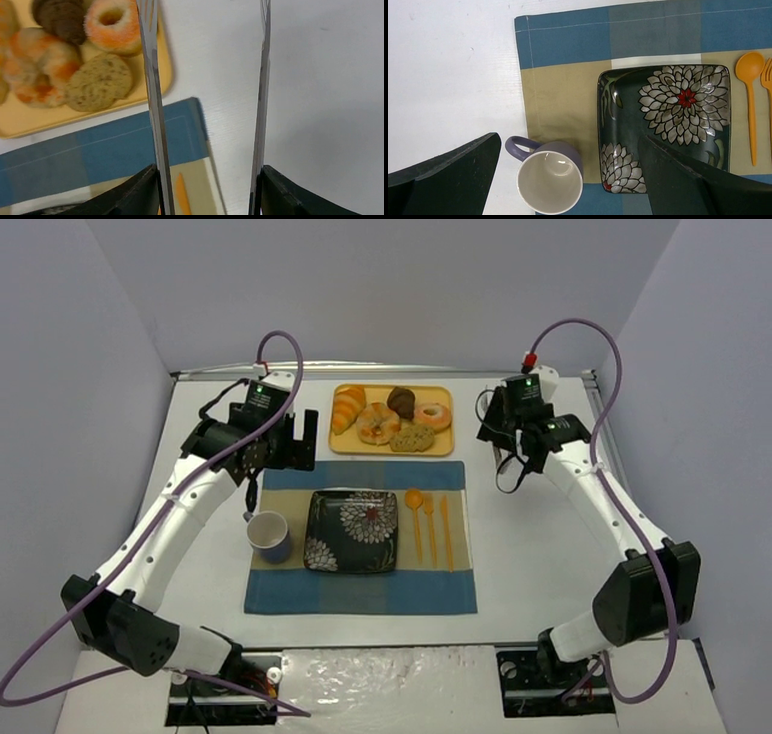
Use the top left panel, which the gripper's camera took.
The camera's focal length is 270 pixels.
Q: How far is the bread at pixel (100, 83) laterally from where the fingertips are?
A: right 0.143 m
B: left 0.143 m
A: B
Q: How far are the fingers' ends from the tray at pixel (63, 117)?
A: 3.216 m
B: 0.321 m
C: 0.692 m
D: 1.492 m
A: B
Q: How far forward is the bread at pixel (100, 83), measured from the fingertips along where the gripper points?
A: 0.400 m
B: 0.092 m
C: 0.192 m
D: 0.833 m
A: C
